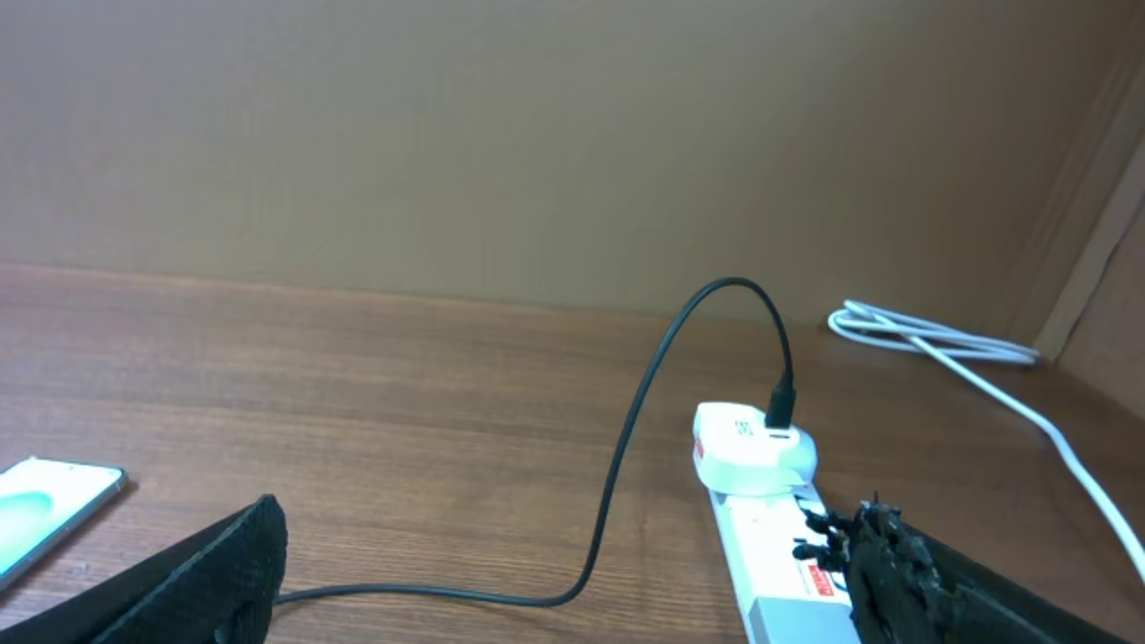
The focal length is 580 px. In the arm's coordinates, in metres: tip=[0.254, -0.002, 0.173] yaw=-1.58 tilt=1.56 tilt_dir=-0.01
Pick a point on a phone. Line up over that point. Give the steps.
Phone: at (54, 491)
Going straight down, the gripper lands: below the picture
Error right in the picture ≈ -0.271 m
Error up in the picture ≈ 0.178 m
Picture right, in the arm's axes = (cos(yaw), sin(yaw)) = (cos(-1.58), sin(-1.58)) = (-0.009, -1.000)
Picture up, in the arm's axes = (-sin(yaw), cos(yaw)) = (1.000, -0.009)
Move = error right · picture right + error up · picture up = -0.271 · (-0.009, -1.000) + 0.178 · (1.000, -0.009) = (0.180, 0.269) m
Target = tip + move = (0.254, -0.002) + (0.180, 0.269) = (0.434, 0.267) m
Distance to move = √(0.180² + 0.269²) = 0.324 m
Lined up before the move (within 0.02 m)? 0.324 ≥ 0.02, so no
